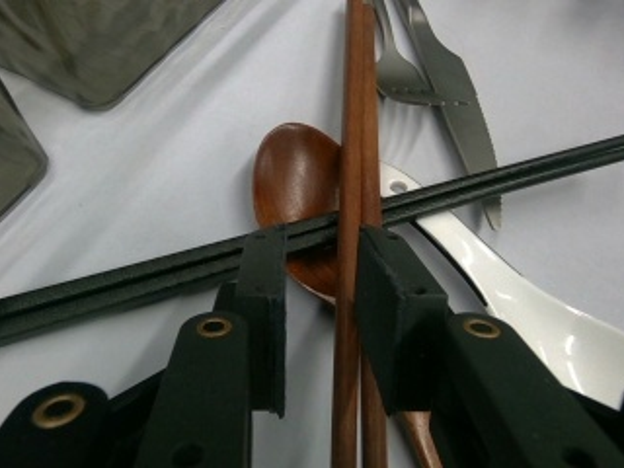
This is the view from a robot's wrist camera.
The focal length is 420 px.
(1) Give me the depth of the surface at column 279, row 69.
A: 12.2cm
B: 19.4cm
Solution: B
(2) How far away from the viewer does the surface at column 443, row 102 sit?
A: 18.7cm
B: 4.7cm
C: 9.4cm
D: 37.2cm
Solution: A
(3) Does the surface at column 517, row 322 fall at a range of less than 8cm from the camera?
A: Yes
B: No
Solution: B
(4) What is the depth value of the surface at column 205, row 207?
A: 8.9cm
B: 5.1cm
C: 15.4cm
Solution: C
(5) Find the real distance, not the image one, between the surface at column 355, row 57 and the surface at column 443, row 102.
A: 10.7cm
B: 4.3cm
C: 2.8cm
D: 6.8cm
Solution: B
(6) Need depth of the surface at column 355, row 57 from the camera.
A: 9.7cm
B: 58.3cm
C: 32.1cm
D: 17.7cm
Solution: D
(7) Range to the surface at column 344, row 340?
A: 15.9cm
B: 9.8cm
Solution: B
